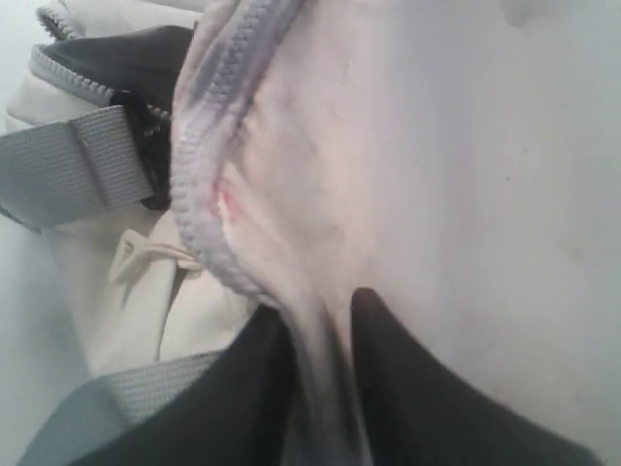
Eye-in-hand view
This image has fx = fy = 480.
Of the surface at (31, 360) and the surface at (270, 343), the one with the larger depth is the surface at (31, 360).
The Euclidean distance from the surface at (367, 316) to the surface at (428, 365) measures 0.9in.
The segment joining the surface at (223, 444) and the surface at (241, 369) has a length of 0.8in.
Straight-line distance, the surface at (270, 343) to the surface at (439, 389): 1.3in.
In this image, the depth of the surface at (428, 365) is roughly 3.2in.
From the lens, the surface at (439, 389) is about 2.9in away.
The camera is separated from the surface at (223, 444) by 2.4in.
